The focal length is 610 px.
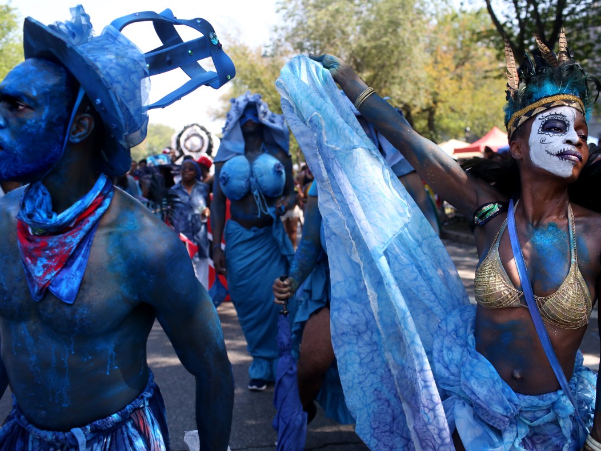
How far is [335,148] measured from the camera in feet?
8.21

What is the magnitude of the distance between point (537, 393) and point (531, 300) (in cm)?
34

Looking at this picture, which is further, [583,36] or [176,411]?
[583,36]

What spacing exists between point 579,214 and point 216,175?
357cm

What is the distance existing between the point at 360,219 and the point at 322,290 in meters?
1.02

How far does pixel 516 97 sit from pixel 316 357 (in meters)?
1.63

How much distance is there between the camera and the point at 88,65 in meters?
1.51

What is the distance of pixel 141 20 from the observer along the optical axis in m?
1.83

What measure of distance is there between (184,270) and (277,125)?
11.9ft

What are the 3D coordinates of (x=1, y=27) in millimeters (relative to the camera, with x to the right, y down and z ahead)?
(-12911, -8535, 26473)

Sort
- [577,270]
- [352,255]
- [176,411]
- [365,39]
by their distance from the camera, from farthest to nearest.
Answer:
1. [365,39]
2. [176,411]
3. [352,255]
4. [577,270]

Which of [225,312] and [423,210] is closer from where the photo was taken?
[423,210]

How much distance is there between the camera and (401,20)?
1049 inches

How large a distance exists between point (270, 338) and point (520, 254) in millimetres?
3004

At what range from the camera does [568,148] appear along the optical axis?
2116mm

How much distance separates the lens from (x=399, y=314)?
2.25 metres

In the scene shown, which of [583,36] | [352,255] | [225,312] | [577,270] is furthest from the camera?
[583,36]

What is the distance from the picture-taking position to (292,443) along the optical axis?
124 inches

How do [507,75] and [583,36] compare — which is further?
[583,36]

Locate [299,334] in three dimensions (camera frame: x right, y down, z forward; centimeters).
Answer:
(0, 61, 341)

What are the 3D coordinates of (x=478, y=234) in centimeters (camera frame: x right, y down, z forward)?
(70, 4, 239)

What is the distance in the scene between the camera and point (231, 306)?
777 centimetres

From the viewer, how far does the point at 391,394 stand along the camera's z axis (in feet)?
8.25
